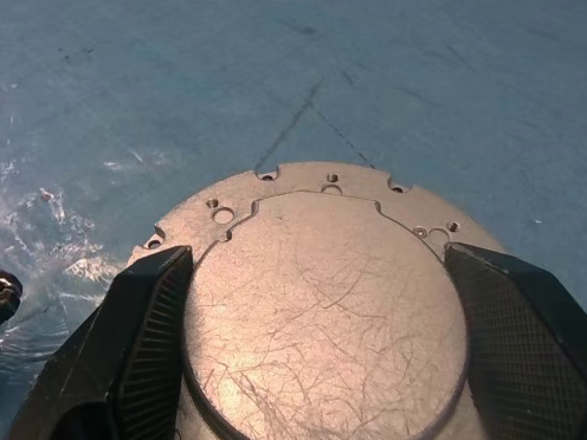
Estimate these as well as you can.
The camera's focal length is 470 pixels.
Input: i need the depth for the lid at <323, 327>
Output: Approximately 9.0 cm
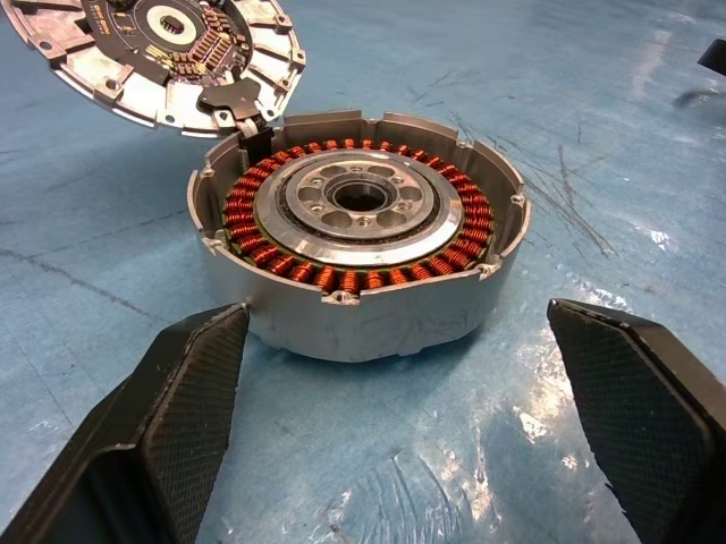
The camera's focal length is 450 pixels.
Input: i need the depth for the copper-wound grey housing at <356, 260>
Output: Approximately 11.5 cm
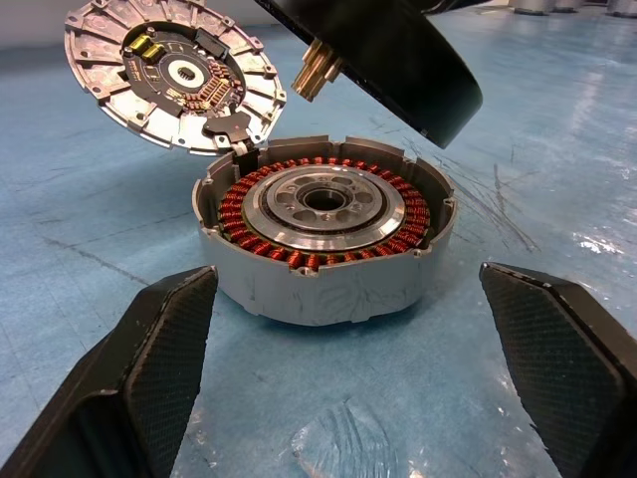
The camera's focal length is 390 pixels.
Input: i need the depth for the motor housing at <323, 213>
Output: Approximately 14.2 cm
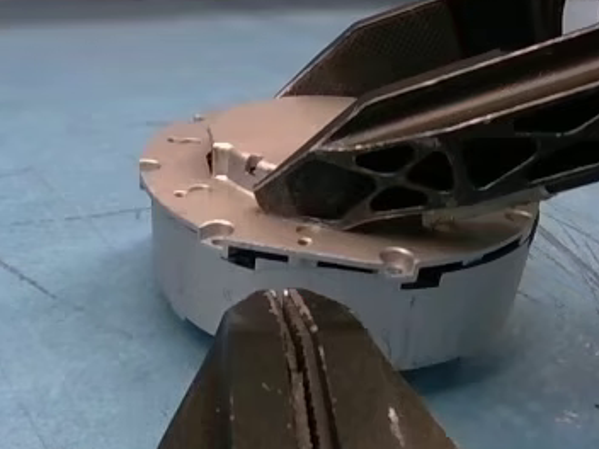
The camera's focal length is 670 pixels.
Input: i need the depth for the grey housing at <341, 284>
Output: Approximately 13.3 cm
